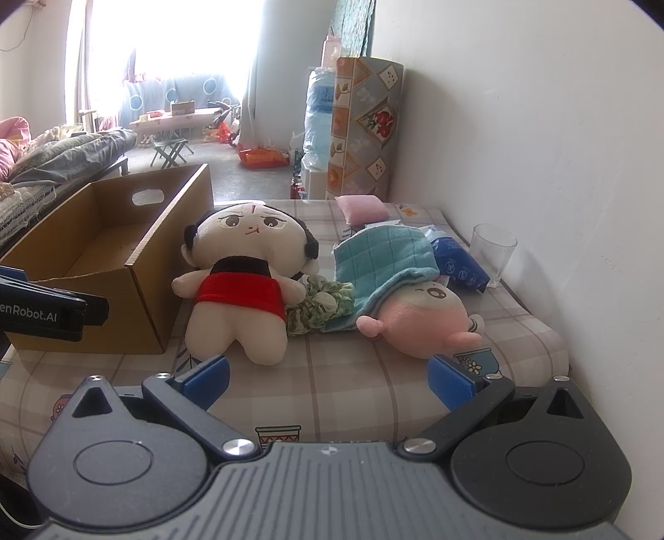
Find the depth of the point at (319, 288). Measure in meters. 0.356
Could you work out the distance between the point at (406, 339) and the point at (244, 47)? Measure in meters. 3.978
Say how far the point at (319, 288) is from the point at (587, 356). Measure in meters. 0.369
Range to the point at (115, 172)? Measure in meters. 1.213
